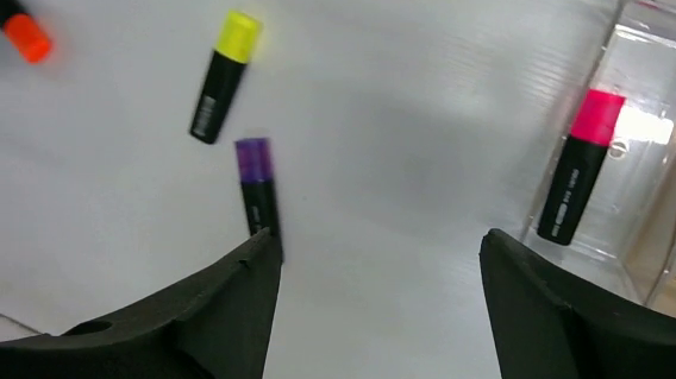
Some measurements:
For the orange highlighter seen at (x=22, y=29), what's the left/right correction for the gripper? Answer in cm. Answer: Left 30.2 cm
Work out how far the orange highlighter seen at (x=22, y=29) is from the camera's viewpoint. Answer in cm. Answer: 38.7 cm
